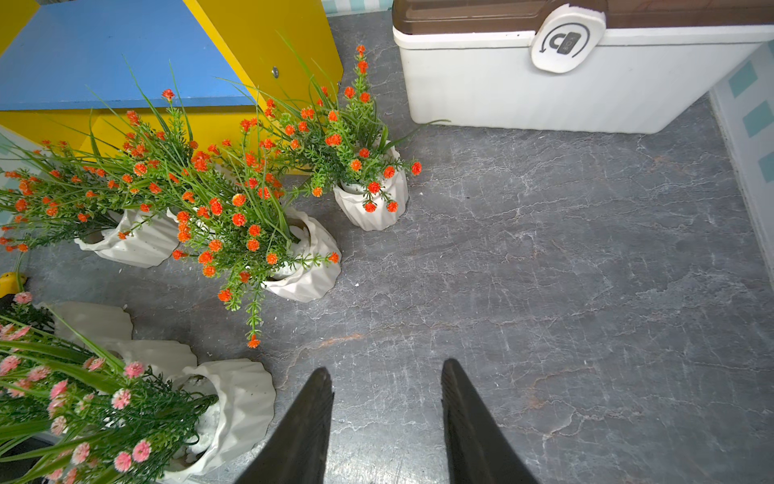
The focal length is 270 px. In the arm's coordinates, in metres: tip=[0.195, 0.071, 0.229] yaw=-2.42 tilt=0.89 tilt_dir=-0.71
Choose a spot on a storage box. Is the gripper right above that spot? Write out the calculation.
Storage box: at (665, 51)
Going straight down, the gripper lands at: (417, 371)
Gap right in the image ≈ 0.244 m
Gap up in the image ≈ 0.252 m
Image right, in the arm's axes = (cos(yaw), sin(yaw)) = (cos(-2.42), sin(-2.42)) = (-0.751, -0.661)
Image up, in the arm's axes = (-sin(yaw), cos(yaw)) = (0.661, -0.751)
Move = gap right × image right + gap up × image up = 0.244 × (-0.751, -0.661) + 0.252 × (0.661, -0.751) = (-0.017, -0.351) m
New position = tip + move = (0.195, 0.071) + (-0.017, -0.351) = (0.178, -0.280) m
Length of the move = √((-0.017)² + (-0.351)²) = 0.351 m
Lined up (within 0.02 m)? 0.351 ≥ 0.02, so no
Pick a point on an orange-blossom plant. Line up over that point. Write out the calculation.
Orange-blossom plant: at (334, 143)
Going straight down, the gripper lands at: (417, 371)
Gap right in the image ≈ -0.048 m
Gap up in the image ≈ 0.154 m
Image right, in the arm's axes = (cos(yaw), sin(yaw)) = (cos(-2.42), sin(-2.42)) = (-0.751, -0.661)
Image up, in the arm's axes = (-sin(yaw), cos(yaw)) = (0.661, -0.751)
Move = gap right × image right + gap up × image up = -0.048 × (-0.751, -0.661) + 0.154 × (0.661, -0.751) = (0.138, -0.084) m
New position = tip + move = (0.195, 0.071) + (0.138, -0.084) = (0.333, -0.013) m
Length of the move = √(0.138² + (-0.084)²) = 0.162 m
Lined up before the move (within 0.02 m)? 0.162 ≥ 0.02, so no
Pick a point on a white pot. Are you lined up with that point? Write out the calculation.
White pot: at (149, 246)
Going straight down, the gripper lands at: (417, 371)
Gap right in the image ≈ -0.360 m
Gap up in the image ≈ 0.142 m
Image right, in the arm's axes = (cos(yaw), sin(yaw)) = (cos(-2.42), sin(-2.42)) = (-0.751, -0.661)
Image up, in the arm's axes = (-sin(yaw), cos(yaw)) = (0.661, -0.751)
Move = gap right × image right + gap up × image up = -0.360 × (-0.751, -0.661) + 0.142 × (0.661, -0.751) = (0.364, 0.131) m
New position = tip + move = (0.195, 0.071) + (0.364, 0.131) = (0.559, 0.202) m
Length of the move = √(0.364² + 0.131²) = 0.387 m
Lined up (within 0.02 m)? 0.387 ≥ 0.02, so no
